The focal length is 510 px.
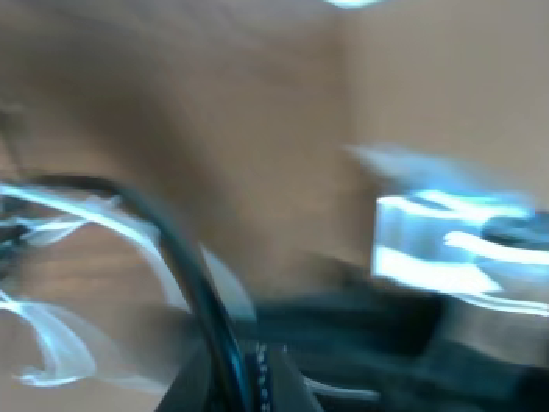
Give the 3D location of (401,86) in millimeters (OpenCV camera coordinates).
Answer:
(226, -215, 926)

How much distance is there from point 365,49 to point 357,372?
85.4cm

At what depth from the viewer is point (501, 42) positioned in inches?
32.77

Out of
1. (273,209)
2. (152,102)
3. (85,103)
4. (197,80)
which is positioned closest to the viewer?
(85,103)

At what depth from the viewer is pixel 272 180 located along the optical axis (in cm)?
68.9

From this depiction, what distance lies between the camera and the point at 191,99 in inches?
21.82

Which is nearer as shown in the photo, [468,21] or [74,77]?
[74,77]

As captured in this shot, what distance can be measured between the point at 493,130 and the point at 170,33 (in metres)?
0.574

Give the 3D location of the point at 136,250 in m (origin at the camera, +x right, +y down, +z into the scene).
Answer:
(-0.122, 0.039, 0.438)

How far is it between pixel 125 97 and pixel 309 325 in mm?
355

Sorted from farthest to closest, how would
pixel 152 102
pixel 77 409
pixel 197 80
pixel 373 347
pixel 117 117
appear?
pixel 197 80, pixel 152 102, pixel 117 117, pixel 77 409, pixel 373 347

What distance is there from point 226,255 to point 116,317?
19.2 centimetres

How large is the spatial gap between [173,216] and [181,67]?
164mm

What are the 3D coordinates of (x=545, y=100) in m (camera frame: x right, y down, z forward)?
(0.419, -0.164, 0.812)

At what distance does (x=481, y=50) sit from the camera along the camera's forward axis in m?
0.849

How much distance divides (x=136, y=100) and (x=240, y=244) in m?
0.218

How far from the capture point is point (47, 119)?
1.301 ft

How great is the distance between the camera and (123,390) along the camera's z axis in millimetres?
443

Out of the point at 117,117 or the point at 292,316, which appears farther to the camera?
the point at 117,117

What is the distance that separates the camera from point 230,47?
62.5cm

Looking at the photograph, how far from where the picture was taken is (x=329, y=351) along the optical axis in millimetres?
182

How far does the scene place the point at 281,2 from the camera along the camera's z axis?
0.750m

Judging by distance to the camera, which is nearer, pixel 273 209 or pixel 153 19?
pixel 153 19
